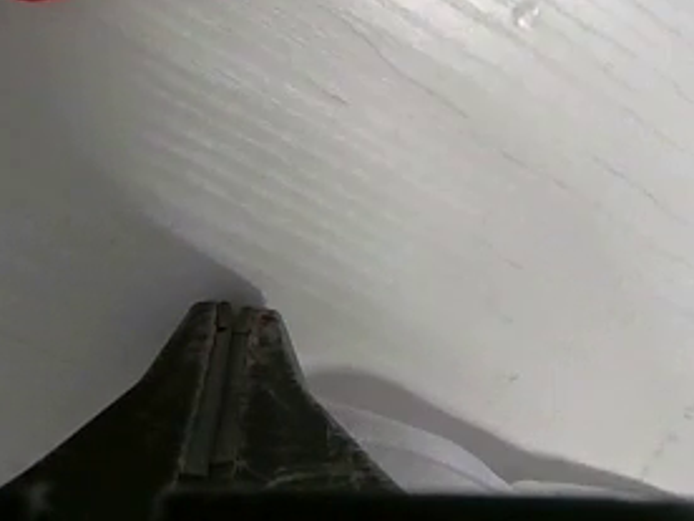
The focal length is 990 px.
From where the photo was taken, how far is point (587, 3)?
0.141m

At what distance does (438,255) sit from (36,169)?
0.062 meters

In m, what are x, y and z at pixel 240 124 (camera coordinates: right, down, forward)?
(-0.015, -0.019, 0.138)

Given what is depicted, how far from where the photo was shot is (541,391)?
6.71 inches

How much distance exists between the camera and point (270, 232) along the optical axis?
147 mm

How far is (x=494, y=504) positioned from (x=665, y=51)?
0.411ft

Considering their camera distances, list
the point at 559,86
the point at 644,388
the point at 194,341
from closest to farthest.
1. the point at 194,341
2. the point at 559,86
3. the point at 644,388

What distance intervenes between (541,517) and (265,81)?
0.108 metres

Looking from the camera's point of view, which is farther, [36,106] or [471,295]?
[471,295]

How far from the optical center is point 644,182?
156 mm

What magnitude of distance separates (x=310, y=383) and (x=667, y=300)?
2.39 inches

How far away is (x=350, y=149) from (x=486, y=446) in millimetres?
61

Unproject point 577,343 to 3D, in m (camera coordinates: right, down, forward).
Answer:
(0.038, 0.014, 0.168)

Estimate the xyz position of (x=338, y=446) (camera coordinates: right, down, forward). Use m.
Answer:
(-0.001, 0.017, 0.093)

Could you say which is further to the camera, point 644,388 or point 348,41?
point 644,388

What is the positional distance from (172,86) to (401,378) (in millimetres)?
61

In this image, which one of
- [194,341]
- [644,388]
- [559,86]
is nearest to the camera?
[194,341]

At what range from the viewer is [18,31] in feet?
0.413

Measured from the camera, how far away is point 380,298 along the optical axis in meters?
0.156

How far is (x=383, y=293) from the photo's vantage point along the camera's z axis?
0.510 ft

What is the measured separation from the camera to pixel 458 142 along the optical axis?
14.7 cm

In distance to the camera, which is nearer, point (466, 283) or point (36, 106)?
point (36, 106)

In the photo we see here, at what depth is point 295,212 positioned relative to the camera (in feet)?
0.480
